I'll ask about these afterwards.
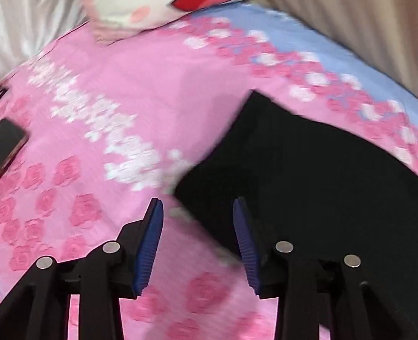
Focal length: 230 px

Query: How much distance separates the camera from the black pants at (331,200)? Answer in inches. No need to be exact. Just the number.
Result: 8
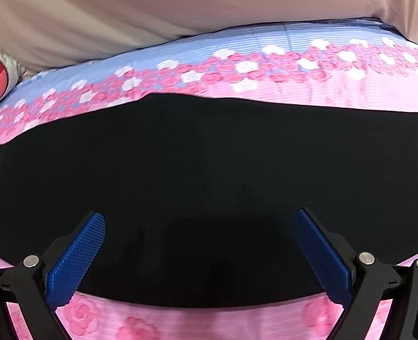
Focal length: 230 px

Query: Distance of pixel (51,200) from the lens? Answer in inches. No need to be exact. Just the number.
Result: 8
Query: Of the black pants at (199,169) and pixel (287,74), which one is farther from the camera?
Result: pixel (287,74)
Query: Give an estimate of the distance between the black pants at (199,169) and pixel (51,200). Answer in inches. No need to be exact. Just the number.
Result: 6
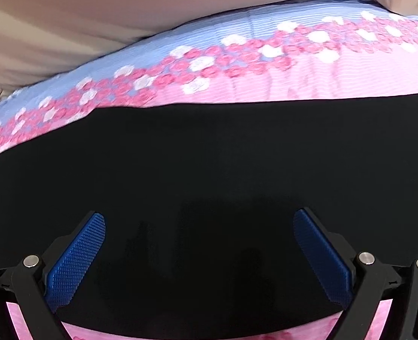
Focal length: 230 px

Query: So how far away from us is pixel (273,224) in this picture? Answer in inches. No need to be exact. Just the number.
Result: 6
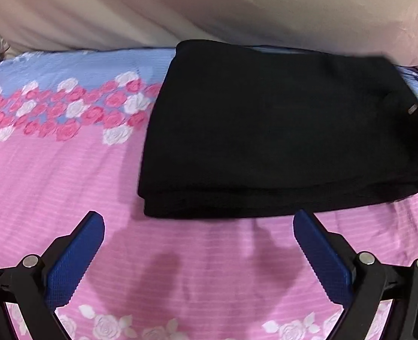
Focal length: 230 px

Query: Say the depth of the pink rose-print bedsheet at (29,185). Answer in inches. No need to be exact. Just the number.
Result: 8
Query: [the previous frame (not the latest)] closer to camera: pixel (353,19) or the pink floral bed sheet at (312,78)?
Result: pink floral bed sheet at (312,78)
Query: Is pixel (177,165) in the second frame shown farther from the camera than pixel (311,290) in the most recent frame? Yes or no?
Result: yes
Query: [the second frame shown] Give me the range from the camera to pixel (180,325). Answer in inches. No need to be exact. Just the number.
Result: 6
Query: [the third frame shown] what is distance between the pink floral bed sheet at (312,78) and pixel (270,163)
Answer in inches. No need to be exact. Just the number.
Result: 6
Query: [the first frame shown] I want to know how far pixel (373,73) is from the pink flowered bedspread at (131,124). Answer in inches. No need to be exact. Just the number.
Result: 18
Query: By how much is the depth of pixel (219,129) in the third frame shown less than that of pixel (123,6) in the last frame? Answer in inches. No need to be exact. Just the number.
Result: 2
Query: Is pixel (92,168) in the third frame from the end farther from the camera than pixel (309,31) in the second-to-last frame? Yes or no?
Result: no
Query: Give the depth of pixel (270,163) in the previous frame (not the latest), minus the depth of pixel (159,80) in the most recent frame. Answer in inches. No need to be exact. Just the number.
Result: -5
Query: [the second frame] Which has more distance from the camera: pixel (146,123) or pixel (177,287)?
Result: pixel (146,123)
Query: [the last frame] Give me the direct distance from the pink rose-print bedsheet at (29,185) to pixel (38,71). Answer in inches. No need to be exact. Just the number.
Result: 10
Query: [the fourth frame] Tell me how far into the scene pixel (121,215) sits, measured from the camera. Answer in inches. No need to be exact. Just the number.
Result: 8
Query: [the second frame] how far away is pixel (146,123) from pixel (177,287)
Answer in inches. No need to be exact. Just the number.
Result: 7
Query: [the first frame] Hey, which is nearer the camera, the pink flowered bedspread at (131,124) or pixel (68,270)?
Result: pixel (68,270)
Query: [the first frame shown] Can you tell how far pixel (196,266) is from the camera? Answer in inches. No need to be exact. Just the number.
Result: 7
